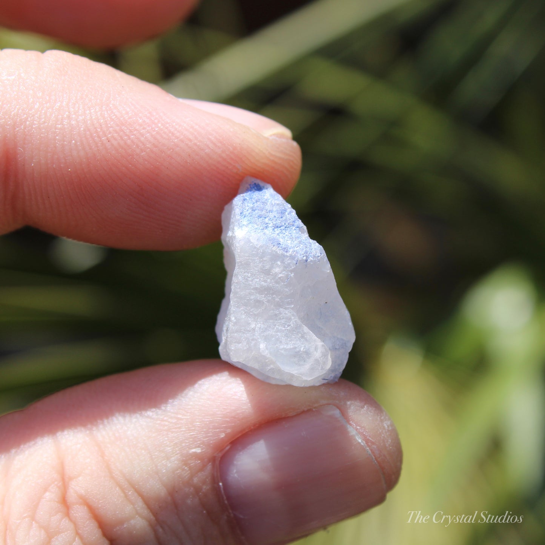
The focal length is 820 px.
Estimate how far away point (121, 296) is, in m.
0.11
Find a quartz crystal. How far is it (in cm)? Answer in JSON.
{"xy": [280, 295], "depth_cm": 7.5}
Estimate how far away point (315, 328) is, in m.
0.08
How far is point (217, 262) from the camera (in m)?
0.10
